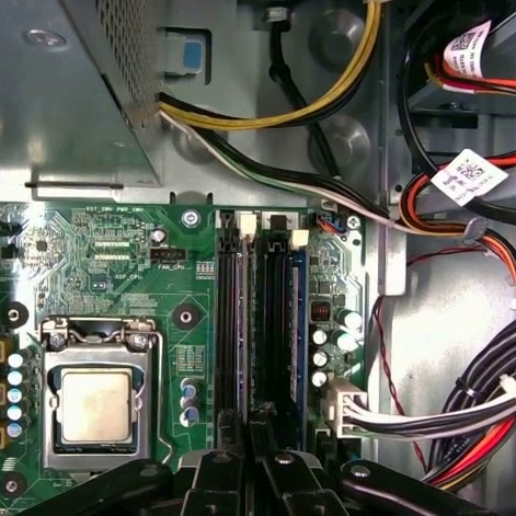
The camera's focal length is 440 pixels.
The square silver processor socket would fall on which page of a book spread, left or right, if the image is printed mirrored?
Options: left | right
right
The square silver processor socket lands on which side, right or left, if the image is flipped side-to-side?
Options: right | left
right
